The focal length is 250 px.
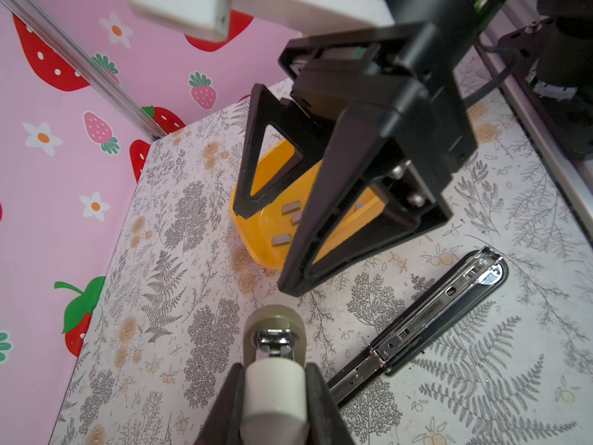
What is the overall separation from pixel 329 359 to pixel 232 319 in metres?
0.14

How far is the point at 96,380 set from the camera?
1.230 feet

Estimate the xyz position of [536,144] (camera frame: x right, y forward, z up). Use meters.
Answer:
(0.259, 0.298, 0.079)

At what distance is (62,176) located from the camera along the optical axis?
0.48 meters

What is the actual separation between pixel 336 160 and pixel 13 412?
60.9cm

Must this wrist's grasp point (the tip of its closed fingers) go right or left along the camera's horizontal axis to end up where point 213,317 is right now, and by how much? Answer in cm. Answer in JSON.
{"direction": "left", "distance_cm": 11.3}

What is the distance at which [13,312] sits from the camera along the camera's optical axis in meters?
0.37

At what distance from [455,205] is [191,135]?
1.853 feet

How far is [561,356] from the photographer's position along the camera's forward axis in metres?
0.22

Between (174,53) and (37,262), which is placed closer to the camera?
(37,262)

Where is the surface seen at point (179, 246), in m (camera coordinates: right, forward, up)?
(-0.217, 0.440, -0.043)

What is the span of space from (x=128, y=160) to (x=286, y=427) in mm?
741

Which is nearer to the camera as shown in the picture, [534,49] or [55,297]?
[534,49]

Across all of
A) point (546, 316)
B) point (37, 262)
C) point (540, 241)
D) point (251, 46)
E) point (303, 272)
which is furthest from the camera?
point (251, 46)

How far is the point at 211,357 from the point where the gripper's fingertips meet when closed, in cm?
27.8

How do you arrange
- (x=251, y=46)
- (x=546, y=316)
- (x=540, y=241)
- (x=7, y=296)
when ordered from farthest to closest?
(x=251, y=46) → (x=7, y=296) → (x=540, y=241) → (x=546, y=316)

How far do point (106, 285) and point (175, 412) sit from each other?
0.30 metres

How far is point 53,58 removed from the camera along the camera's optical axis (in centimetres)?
50.9

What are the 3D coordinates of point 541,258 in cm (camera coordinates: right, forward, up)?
(22.7, 25.1, -3.2)

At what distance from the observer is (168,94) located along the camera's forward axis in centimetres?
63.6

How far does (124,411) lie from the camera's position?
0.33 meters

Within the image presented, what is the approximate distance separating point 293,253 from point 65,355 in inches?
22.71

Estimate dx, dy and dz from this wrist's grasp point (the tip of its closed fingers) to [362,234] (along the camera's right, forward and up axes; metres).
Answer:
(0.040, 0.031, 0.049)

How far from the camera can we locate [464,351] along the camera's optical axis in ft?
0.78

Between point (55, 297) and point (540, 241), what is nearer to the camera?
point (540, 241)

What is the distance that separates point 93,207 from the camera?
0.52 m

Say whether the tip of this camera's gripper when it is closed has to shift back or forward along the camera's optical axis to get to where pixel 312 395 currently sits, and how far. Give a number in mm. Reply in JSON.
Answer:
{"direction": "back", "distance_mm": 17}
